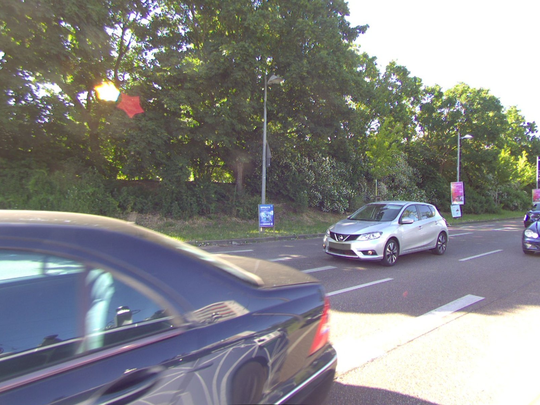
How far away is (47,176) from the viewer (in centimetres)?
1451

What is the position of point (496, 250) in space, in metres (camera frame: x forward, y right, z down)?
(10.10, 6.82, 1.39)

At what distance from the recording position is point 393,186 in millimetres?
26930

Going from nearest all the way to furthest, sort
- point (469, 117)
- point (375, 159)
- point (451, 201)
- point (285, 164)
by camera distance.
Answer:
point (285, 164)
point (375, 159)
point (469, 117)
point (451, 201)

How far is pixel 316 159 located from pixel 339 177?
2030mm

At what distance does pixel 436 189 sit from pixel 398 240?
78.7 ft

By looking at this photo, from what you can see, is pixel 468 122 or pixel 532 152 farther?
pixel 532 152

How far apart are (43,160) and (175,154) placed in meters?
6.28

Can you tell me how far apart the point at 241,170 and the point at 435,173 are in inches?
951

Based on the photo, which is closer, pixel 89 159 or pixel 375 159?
pixel 89 159

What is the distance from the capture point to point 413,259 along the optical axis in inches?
342

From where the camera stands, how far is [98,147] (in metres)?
17.4

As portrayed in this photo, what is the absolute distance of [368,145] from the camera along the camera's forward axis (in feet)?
85.6

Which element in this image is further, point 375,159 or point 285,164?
point 375,159

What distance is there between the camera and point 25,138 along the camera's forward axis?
14.4m

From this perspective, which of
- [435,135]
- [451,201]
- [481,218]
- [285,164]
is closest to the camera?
[285,164]

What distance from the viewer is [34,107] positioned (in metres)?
14.7

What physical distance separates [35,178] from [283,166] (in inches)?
485

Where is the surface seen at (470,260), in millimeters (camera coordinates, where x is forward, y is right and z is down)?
(8372, 5018, 1397)

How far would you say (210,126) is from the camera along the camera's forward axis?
13928 millimetres

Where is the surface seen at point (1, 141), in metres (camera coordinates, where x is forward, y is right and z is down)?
(13.89, -11.12, -2.45)

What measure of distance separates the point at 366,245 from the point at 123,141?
952 cm

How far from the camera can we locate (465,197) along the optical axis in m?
30.4
